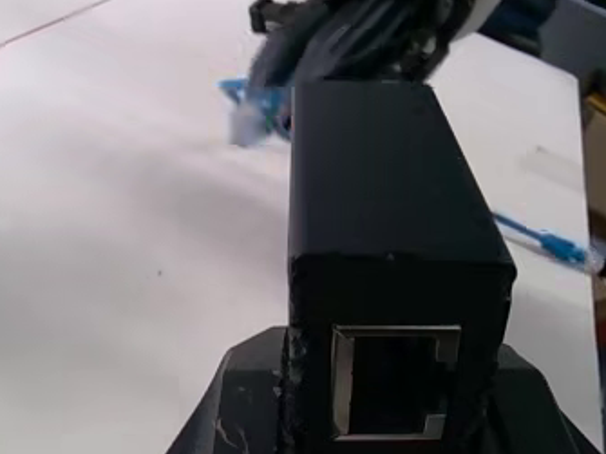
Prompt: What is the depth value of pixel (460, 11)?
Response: 0.265 m

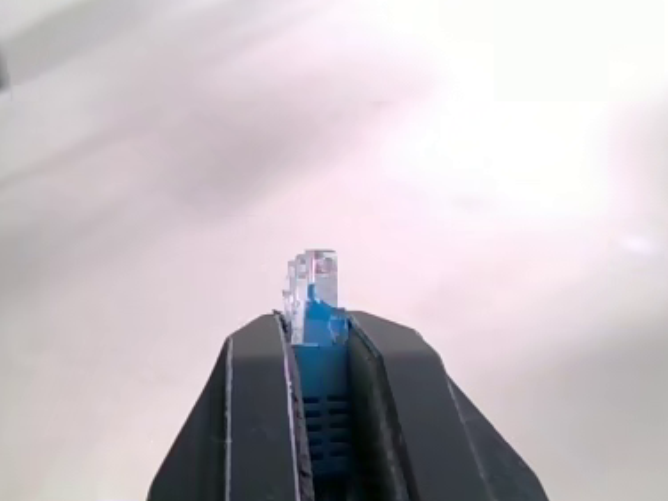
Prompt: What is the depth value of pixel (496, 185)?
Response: 0.249 m

